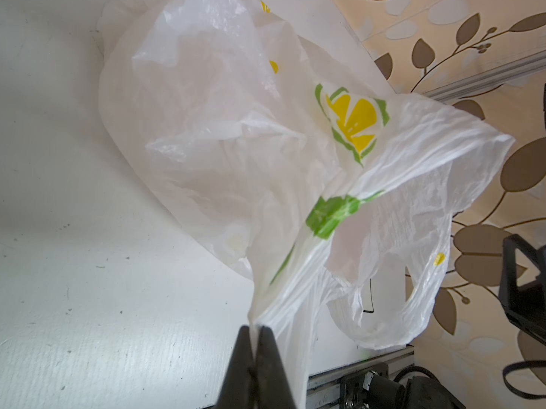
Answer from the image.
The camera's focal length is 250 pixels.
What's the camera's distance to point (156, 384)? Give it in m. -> 0.230 m.
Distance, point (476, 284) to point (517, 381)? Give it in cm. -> 20.0 cm.
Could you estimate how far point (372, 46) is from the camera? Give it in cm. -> 68.9 cm.
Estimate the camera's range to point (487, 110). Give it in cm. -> 75.5 cm.
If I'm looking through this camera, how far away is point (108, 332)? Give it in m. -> 0.205 m.
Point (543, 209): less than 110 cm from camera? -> Yes.
